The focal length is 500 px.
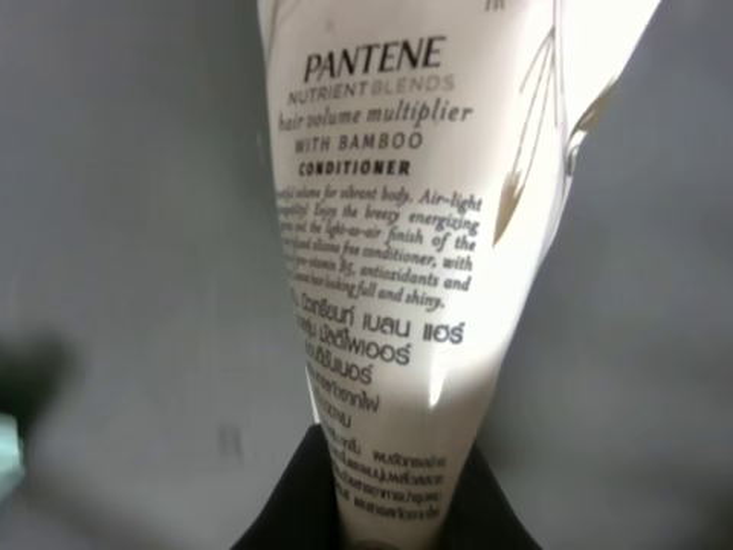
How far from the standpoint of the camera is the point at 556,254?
11.2cm

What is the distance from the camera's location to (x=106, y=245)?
0.12 m

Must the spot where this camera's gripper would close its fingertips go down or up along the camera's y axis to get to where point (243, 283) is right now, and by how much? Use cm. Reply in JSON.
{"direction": "up", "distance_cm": 3.2}

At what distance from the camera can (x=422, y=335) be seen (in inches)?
2.37

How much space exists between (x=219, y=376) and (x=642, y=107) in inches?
4.63

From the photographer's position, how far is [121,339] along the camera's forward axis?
129mm

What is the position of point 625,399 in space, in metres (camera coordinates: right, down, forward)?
(0.064, 0.031, 0.120)

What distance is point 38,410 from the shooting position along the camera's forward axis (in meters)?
0.14

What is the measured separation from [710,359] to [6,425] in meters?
0.18

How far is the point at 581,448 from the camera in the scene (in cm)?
12.5

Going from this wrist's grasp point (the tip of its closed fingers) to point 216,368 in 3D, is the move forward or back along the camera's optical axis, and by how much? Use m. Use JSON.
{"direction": "forward", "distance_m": 0.035}

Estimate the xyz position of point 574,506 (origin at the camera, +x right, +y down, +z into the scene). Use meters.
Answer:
(0.056, 0.062, 0.130)

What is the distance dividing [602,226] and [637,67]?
0.03 m

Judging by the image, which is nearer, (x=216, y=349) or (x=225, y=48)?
(x=225, y=48)

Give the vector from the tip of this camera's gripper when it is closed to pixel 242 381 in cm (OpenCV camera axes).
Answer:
(-3.4, -0.6, 3.5)

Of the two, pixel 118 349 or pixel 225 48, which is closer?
pixel 225 48

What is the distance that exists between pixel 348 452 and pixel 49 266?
0.329ft

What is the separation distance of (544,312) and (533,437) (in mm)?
34

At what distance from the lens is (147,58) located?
108 mm

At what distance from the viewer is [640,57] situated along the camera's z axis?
0.323 feet

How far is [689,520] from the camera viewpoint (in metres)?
0.12

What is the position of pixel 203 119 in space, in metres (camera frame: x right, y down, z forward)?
(-0.036, -0.034, 0.111)

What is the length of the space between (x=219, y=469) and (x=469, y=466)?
0.10m

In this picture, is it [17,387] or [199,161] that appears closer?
[199,161]

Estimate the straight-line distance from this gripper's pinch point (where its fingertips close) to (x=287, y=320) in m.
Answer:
0.04
